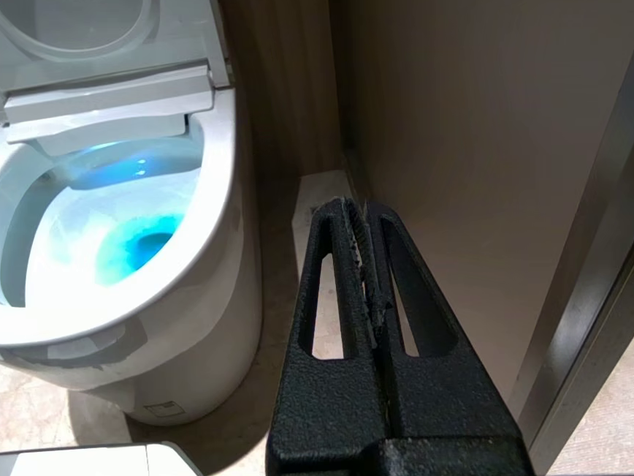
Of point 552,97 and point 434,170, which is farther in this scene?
point 434,170

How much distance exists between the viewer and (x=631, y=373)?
0.745m

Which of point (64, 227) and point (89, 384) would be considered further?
point (64, 227)

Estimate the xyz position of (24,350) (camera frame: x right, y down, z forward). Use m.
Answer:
(-0.286, 0.110, 0.458)

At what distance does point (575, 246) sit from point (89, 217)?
2.551ft

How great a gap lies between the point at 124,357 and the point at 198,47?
463 millimetres

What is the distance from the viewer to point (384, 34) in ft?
1.928

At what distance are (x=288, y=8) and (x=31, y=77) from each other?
19.98 inches

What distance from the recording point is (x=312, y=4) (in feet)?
3.153

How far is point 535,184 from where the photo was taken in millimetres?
254

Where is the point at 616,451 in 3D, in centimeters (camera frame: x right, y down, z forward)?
(43.5, 30.9, 67.6)

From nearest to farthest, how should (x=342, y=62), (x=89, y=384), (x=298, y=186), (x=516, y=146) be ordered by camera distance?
(x=516, y=146) → (x=89, y=384) → (x=342, y=62) → (x=298, y=186)

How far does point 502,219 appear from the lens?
0.310 m

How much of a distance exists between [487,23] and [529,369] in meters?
0.217

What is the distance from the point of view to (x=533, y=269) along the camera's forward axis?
0.889ft

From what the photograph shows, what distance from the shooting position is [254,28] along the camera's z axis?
97.9 centimetres

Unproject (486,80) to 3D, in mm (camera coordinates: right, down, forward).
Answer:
(111, -103, 304)

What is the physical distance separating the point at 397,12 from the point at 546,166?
34.0 cm

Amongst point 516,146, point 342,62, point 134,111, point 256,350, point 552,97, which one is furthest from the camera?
point 342,62

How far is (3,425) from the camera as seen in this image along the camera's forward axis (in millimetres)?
832

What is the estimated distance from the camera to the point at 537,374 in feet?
0.926

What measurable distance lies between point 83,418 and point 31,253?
0.326 m

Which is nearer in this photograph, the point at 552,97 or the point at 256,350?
the point at 552,97
